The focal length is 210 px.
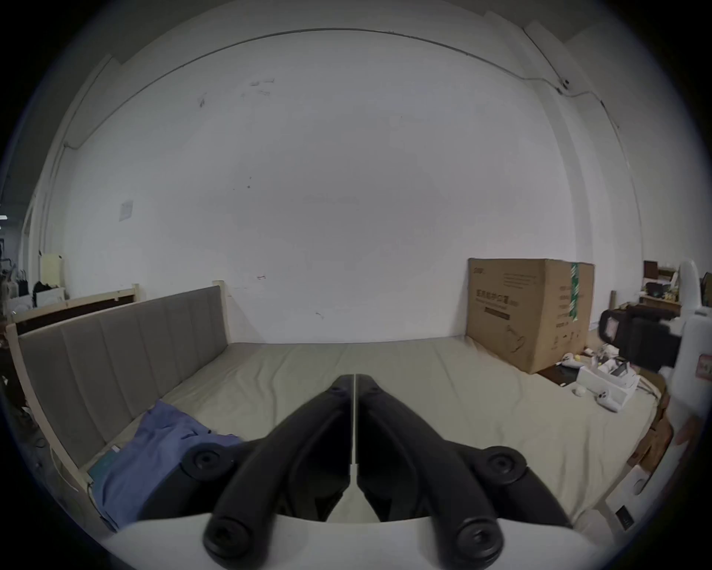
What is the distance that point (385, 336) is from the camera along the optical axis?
1.21m

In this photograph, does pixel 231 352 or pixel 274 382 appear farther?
pixel 231 352

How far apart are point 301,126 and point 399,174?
68.7 cm

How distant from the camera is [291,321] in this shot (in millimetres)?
1161

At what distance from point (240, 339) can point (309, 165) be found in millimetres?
1121

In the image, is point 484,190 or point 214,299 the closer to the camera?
point 214,299

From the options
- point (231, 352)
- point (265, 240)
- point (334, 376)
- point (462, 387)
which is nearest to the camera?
point (462, 387)

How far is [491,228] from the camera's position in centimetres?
118.8

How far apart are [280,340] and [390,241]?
33.81 inches

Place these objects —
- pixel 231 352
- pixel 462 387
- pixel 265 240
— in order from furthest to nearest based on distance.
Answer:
pixel 265 240 > pixel 231 352 > pixel 462 387

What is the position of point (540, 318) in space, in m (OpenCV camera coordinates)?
(0.744, 0.133, 0.632)

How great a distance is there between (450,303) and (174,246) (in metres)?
1.84

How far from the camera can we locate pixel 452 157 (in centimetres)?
111.0

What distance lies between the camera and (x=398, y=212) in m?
1.14

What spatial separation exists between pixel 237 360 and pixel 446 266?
49.72 inches

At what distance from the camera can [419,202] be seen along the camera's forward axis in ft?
3.74

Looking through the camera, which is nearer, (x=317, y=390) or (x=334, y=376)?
(x=317, y=390)

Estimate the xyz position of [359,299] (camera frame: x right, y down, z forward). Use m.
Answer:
(0.018, 0.076, 1.179)

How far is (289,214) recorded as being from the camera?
110.1 centimetres

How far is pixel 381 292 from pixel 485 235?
0.79 meters

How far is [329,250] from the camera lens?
113.9 centimetres

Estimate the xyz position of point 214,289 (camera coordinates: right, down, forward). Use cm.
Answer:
(-78.4, 1.8, 100.1)

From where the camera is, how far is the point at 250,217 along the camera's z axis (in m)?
1.08
